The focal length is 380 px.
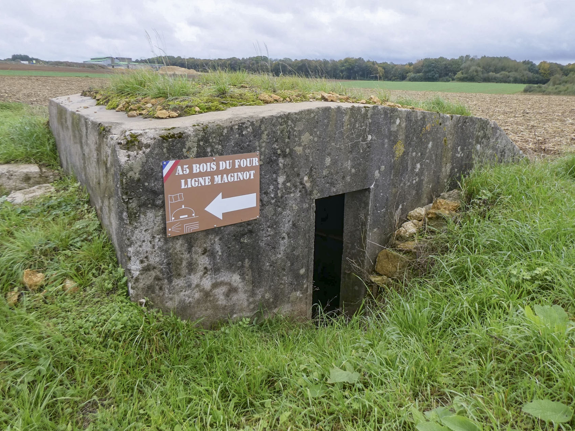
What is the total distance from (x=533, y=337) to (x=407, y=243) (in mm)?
2061

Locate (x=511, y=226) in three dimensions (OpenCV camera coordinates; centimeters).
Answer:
(202, 10, 341)

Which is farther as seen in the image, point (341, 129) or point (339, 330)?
point (341, 129)

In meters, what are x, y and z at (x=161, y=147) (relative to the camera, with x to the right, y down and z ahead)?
(-0.85, -0.46, 2.55)

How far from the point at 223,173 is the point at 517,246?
252 cm

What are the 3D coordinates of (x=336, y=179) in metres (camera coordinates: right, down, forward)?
(0.48, -0.36, 3.70)

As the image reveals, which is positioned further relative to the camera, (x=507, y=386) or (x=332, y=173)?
(x=332, y=173)

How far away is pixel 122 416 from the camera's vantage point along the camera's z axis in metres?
2.04

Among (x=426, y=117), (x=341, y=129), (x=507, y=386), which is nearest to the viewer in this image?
(x=507, y=386)

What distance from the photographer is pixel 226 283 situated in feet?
10.1

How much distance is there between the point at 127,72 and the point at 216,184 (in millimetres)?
2735

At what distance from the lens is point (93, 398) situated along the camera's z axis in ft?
6.86

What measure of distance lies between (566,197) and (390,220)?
1808mm

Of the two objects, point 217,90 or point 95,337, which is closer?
point 95,337

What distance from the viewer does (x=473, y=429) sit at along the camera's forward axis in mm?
1596

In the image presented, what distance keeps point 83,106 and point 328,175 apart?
9.08 ft

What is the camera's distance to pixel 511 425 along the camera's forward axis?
1.75m

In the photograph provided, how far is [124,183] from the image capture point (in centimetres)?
245

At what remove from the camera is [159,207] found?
2.61 m

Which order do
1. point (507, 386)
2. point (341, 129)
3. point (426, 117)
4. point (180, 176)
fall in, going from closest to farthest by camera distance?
point (507, 386) → point (180, 176) → point (341, 129) → point (426, 117)

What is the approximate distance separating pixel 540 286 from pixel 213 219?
2.41 meters

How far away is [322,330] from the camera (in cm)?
299

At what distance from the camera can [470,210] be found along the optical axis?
4.10 meters
